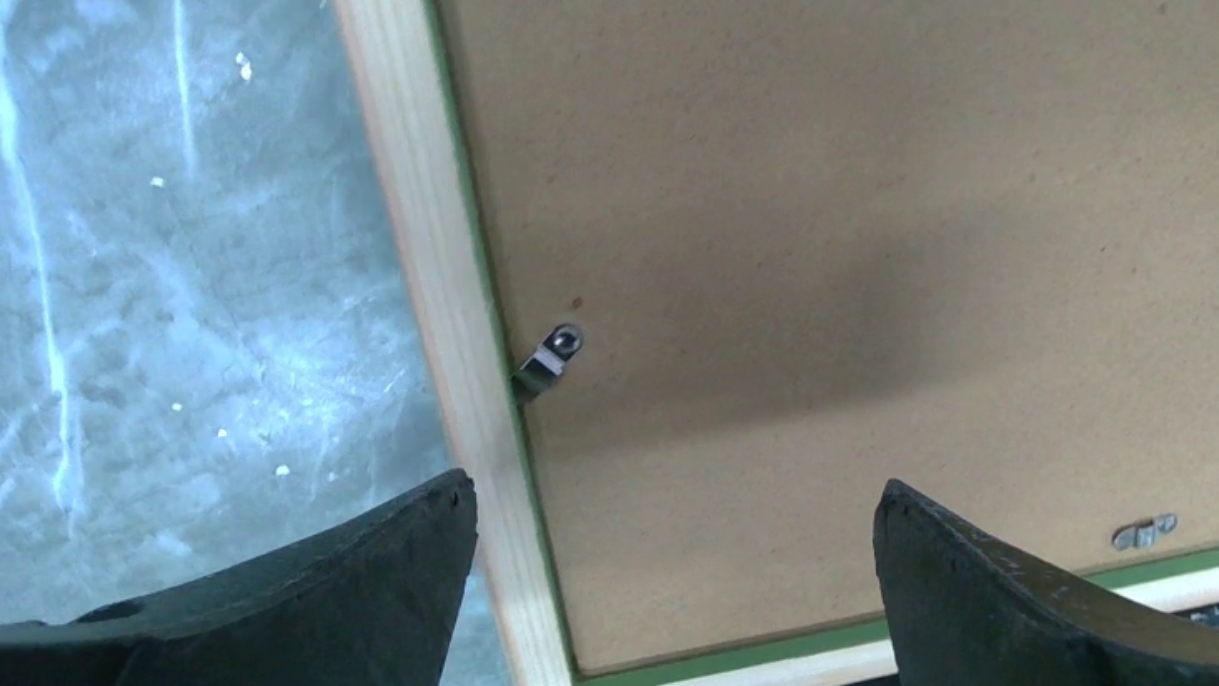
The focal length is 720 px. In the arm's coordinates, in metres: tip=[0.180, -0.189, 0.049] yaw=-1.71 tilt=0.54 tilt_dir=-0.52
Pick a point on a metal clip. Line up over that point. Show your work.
Metal clip: pixel (547, 358)
Spot straight below the gripper: (647, 417)
Offset right in the picture ≈ -0.024 m
Offset up in the picture ≈ 0.018 m
Picture right, in the arm's axes = (cos(yaw), sin(yaw)) = (cos(-1.71), sin(-1.71)) = (-0.139, -0.990)
Picture up, in the arm's axes = (-sin(yaw), cos(yaw)) = (0.990, -0.139)
Move = offset right · picture right + offset up · picture up = -0.024 · (-0.139, -0.990) + 0.018 · (0.990, -0.139) = (0.021, 0.021) m
Goal = tip + move = (0.180, -0.189) + (0.021, 0.021) = (0.201, -0.168) m
Distance to move = √(0.021² + 0.021²) = 0.030 m
Lined up already (within 0.02 m)? 0.030 ≥ 0.02, so no
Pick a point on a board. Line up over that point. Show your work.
Board: pixel (933, 250)
Spot straight below the gripper: (647, 417)
Offset right in the picture ≈ 0.074 m
Offset up in the picture ≈ 0.041 m
Picture right, in the arm's axes = (cos(yaw), sin(yaw)) = (cos(-1.71), sin(-1.71)) = (-0.139, -0.990)
Picture up, in the arm's axes = (-sin(yaw), cos(yaw)) = (0.990, -0.139)
Move = offset right · picture right + offset up · picture up = 0.074 · (-0.139, -0.990) + 0.041 · (0.990, -0.139) = (0.030, -0.079) m
Goal = tip + move = (0.180, -0.189) + (0.030, -0.079) = (0.210, -0.268) m
Distance to move = √(0.030² + (-0.079)²) = 0.085 m
Lined up already (within 0.02 m)? 0.085 ≥ 0.02, so no
